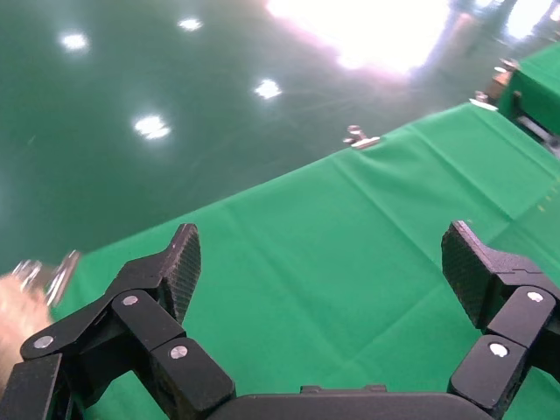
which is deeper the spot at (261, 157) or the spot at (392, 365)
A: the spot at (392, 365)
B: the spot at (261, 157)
B

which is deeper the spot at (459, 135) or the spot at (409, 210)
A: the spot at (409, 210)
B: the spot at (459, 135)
B

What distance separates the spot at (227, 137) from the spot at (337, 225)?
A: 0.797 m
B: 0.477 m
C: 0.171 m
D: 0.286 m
D

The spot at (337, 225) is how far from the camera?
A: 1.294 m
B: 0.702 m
B

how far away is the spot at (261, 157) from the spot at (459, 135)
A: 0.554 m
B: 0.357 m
A

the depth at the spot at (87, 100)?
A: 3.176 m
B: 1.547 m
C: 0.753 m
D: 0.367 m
C

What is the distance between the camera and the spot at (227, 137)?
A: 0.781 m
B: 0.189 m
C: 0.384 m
A

